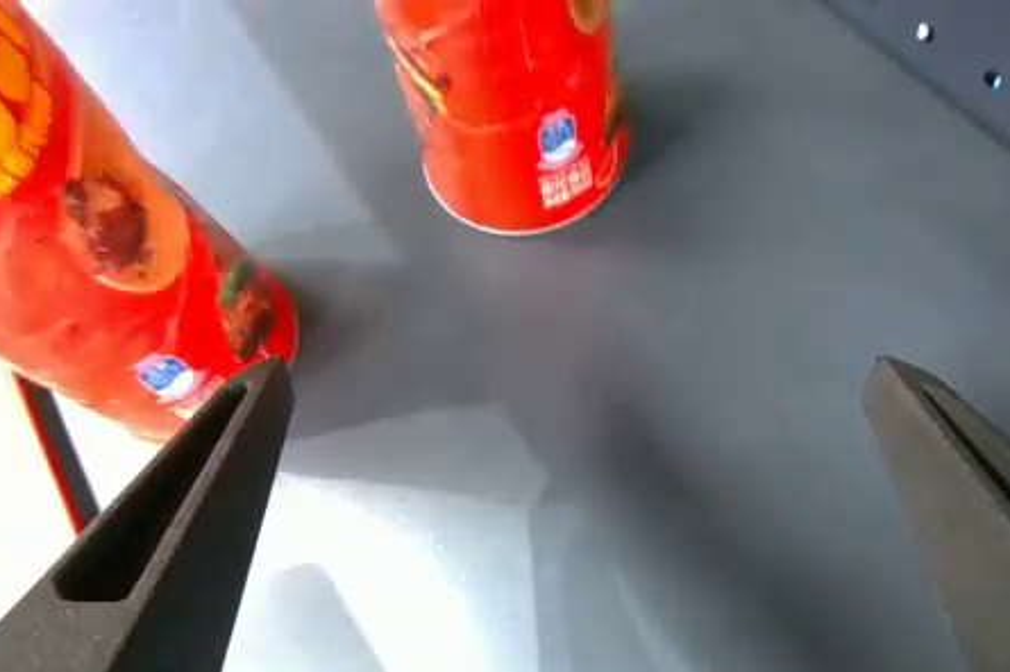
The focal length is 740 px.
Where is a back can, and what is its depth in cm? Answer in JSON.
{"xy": [509, 114], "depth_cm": 19.2}
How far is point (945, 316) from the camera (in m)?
0.214
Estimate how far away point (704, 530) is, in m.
0.201
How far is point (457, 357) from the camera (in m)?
0.229
